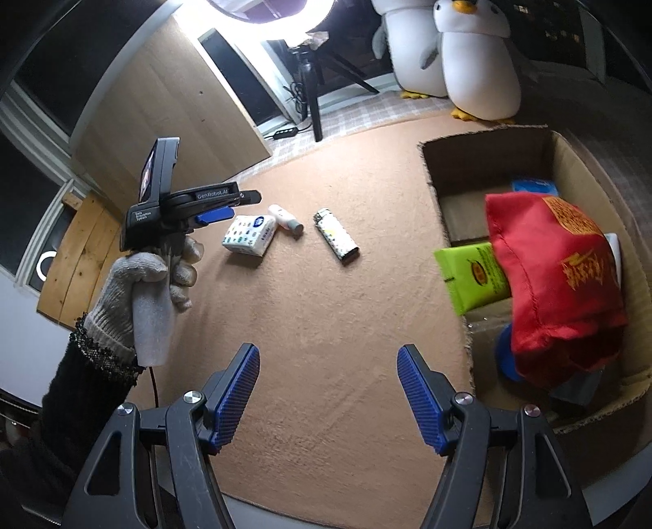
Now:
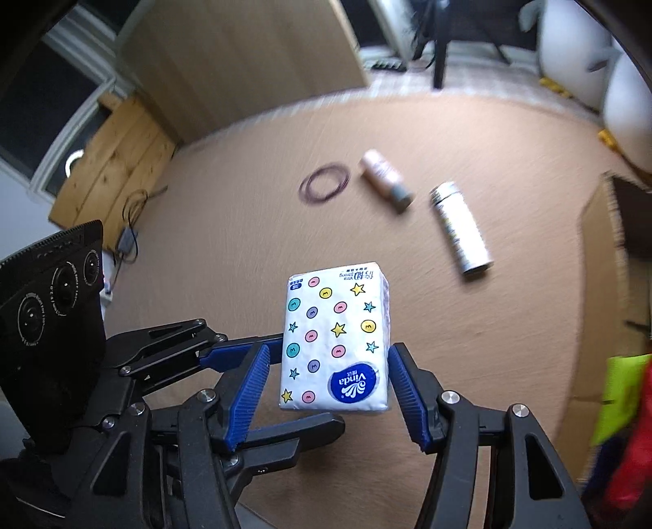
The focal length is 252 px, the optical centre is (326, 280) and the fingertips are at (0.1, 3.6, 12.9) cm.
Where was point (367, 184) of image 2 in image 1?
[274, 229]
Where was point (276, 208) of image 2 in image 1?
[209, 268]
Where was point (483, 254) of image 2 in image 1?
[351, 243]
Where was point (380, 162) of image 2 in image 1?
[280, 210]
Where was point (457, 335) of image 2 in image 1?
[347, 301]
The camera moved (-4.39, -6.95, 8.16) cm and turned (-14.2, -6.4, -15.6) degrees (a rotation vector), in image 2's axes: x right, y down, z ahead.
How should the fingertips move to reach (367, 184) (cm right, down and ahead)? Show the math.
Match in image 1: (274, 229)
Lens distortion: too large to triangulate
Depth by eye ~ 23.8 cm
Right of the camera ~ 4.2 cm
Down from the camera ~ -9.6 cm
From the fingertips = (right, down, depth) - fingertips = (4.2, -9.6, 23.8) - (0.1, 3.6, 12.9) = (4.1, -13.2, 10.9) cm
Between the fingers? no
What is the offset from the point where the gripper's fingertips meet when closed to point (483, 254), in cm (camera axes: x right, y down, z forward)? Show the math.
Match in image 1: (351, 243)
Lens distortion: too large to triangulate
Depth by eye ~ 16.1 cm
Right of the camera ~ 11.7 cm
Down from the camera ~ -2.0 cm
From the fingertips = (right, down, depth) - fingertips = (11.7, -2.0, 16.1) - (0.1, 3.6, 12.9) = (11.6, -5.6, 3.2) cm
Between the fingers? no
